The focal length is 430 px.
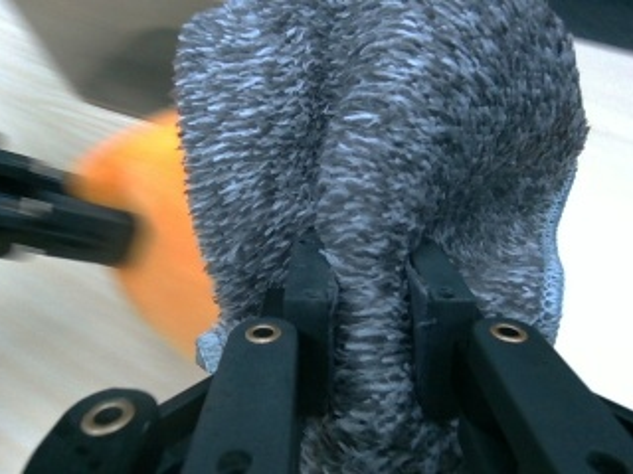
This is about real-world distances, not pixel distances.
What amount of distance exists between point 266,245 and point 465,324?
0.041 metres

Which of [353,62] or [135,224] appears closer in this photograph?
[353,62]

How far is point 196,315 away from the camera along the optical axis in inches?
6.60

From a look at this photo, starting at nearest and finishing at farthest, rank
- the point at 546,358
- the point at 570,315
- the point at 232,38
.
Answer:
the point at 546,358, the point at 232,38, the point at 570,315

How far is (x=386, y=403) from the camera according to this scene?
3.10 inches

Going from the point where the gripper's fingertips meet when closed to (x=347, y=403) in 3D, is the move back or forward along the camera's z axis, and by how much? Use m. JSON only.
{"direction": "back", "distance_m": 0.032}

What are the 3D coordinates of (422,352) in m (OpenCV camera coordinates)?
(0.019, 0.020, 0.075)

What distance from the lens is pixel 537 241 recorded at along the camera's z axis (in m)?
0.106

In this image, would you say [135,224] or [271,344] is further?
[135,224]

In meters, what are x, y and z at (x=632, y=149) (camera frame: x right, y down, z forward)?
(0.240, -0.067, 0.321)

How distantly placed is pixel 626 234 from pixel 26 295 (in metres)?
0.378

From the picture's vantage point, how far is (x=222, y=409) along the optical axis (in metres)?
0.052

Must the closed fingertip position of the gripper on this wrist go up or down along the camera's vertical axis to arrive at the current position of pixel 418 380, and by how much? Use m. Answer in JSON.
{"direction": "down", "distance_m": 0.018}

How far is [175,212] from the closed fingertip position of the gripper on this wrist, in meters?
0.082

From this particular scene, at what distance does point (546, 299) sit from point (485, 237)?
20mm

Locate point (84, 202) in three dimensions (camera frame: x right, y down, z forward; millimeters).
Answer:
(-88, -13, 163)

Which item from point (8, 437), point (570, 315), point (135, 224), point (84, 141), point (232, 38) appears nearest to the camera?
point (232, 38)

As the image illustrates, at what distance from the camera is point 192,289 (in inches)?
6.53

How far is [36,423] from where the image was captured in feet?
0.708

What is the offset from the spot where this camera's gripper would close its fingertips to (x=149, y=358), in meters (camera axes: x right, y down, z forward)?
(-0.101, 0.057, 0.120)

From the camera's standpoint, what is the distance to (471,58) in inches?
3.09

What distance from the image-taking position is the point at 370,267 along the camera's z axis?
0.263 ft

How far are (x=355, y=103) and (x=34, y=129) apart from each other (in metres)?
0.349

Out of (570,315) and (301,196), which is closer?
(301,196)

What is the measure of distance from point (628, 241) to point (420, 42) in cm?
27.2

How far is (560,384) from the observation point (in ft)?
0.184

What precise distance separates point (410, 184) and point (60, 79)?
0.401 m
